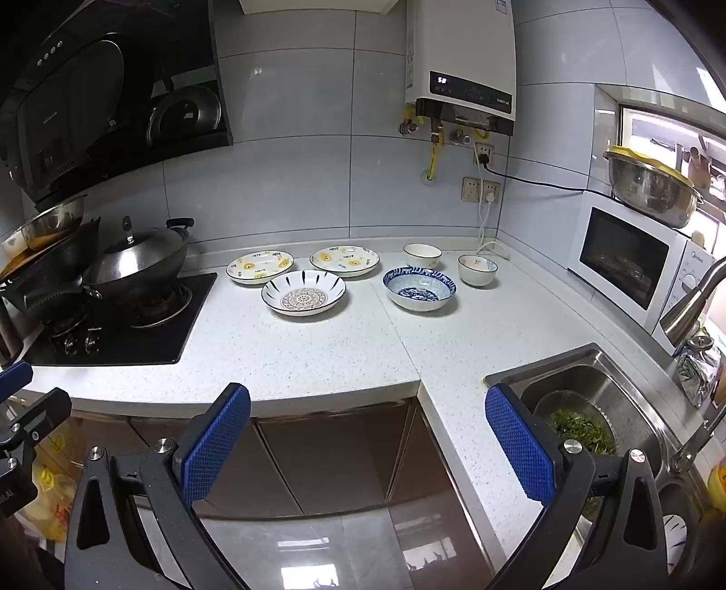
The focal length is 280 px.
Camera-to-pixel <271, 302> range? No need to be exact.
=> 613 mm
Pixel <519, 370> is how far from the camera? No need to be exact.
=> 456 mm
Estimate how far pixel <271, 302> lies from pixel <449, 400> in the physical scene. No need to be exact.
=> 432 mm
